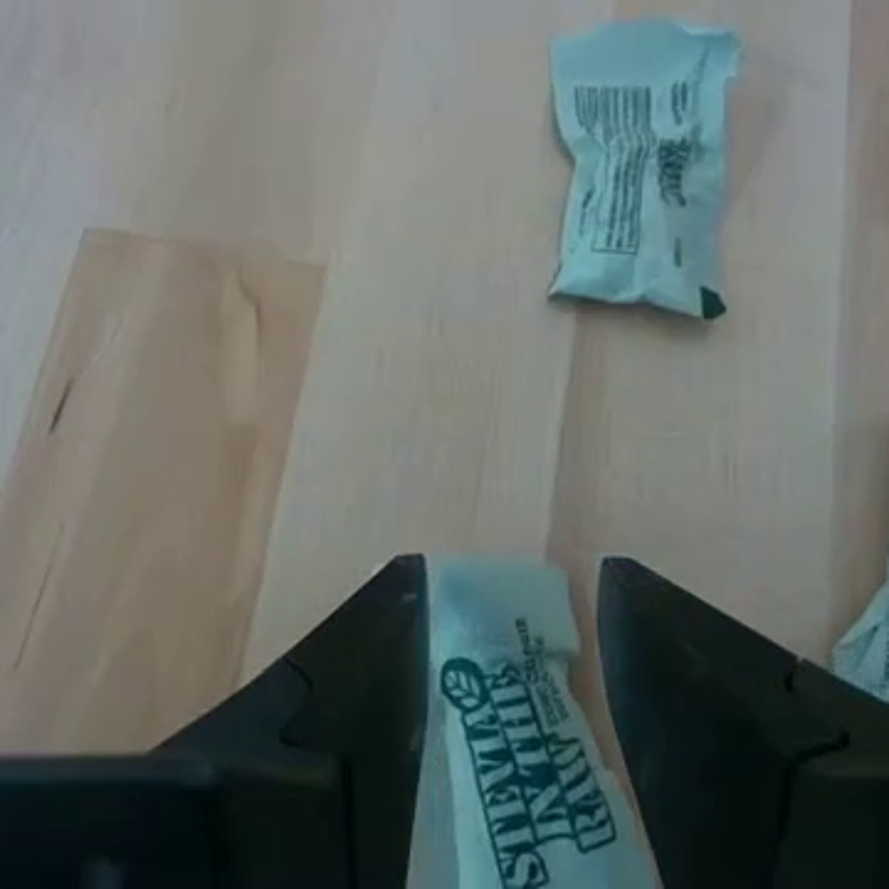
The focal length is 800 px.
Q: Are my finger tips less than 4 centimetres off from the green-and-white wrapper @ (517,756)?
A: yep
